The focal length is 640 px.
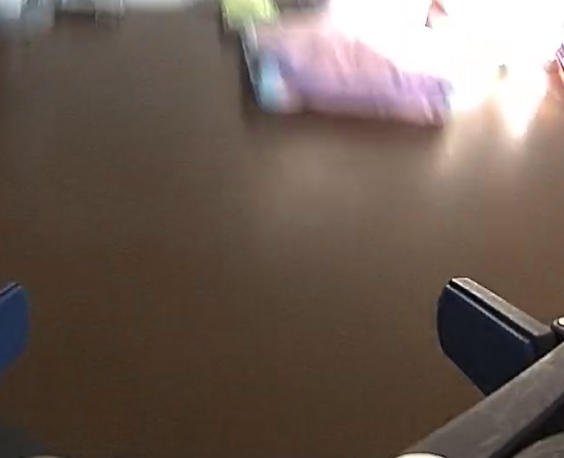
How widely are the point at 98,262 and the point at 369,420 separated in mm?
136

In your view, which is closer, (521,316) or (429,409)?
(521,316)

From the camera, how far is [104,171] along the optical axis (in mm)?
342

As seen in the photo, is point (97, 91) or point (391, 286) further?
point (97, 91)

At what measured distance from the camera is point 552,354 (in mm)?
91

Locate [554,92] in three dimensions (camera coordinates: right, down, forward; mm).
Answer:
(241, -111, 526)

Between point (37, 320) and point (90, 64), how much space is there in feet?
0.837

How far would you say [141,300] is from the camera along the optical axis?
0.886ft

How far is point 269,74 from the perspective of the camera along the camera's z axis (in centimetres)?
42.0

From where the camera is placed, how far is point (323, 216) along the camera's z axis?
338 mm

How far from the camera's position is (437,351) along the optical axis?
0.882 ft

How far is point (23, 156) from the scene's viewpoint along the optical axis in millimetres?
340

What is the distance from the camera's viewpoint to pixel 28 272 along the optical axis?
27.1 centimetres

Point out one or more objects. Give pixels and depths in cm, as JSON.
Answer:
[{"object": "dark wooden table", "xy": [106, 183], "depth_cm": 33.4}]

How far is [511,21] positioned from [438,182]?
260 millimetres

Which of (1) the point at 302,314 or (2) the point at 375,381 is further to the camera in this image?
(1) the point at 302,314

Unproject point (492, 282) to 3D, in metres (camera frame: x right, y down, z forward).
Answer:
(0.104, 0.029, 0.310)

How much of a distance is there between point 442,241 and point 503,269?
36mm
